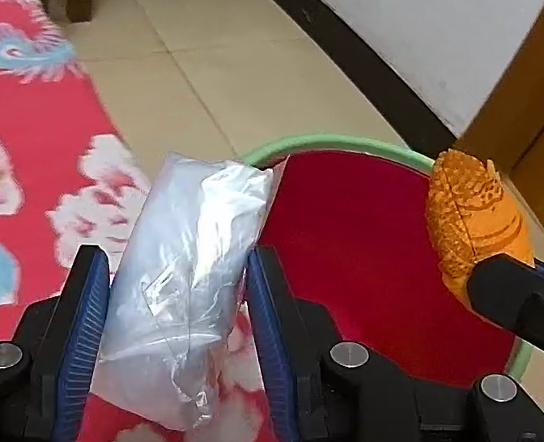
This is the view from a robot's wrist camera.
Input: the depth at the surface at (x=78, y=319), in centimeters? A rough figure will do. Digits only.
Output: 9
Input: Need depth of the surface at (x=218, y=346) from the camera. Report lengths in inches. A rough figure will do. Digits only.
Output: 5
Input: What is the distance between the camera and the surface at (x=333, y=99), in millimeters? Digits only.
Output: 1335
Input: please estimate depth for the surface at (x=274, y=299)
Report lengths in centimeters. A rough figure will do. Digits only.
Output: 10
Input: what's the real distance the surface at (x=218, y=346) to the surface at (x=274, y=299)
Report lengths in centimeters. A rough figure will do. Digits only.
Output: 3
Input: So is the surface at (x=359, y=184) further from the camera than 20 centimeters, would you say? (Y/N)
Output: Y
